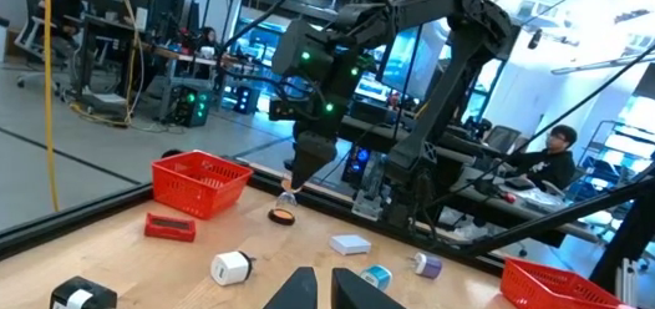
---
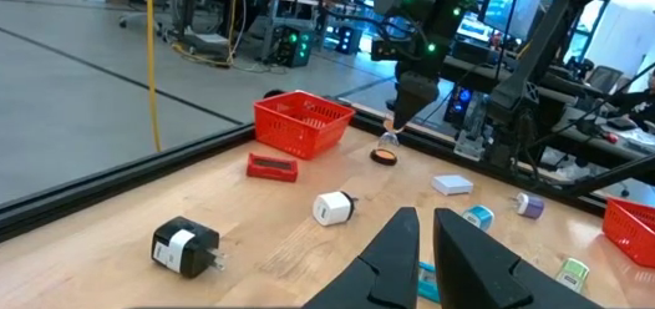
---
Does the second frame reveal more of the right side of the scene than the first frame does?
No
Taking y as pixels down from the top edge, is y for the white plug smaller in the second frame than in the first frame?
Yes
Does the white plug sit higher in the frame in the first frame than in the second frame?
No
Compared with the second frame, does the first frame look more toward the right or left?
Right
